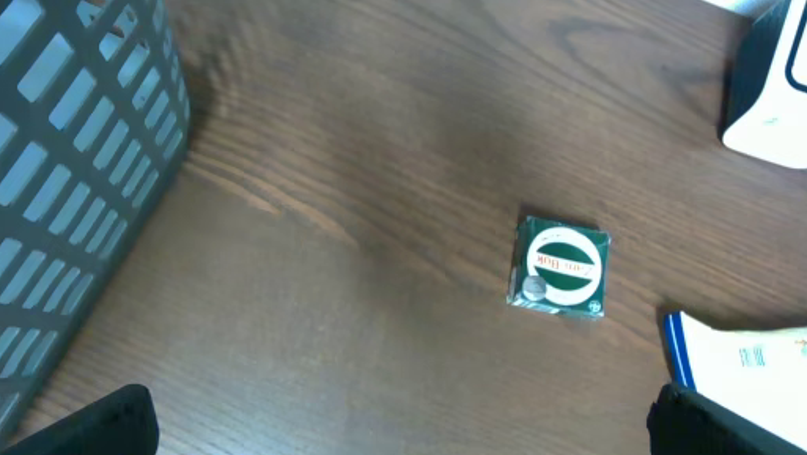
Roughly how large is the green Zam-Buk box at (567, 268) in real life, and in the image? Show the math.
Actual size ≈ 6.5 cm
Opposite edges: (514, 261), (604, 274)
Size in pixels = √((604 - 514)² + (274 - 261)²) = 91 px
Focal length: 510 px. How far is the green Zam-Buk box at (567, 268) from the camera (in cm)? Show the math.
Depth = focal length × actual size / size in pixels = 510 × 6.5 / 91 = 36.4 cm
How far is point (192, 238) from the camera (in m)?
0.366
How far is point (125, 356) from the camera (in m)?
0.339
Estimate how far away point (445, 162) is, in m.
0.406
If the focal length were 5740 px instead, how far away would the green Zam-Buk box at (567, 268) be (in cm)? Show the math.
Depth = focal length × actual size / size in pixels = 5740 × 6.5 / 91 = 410.0 cm
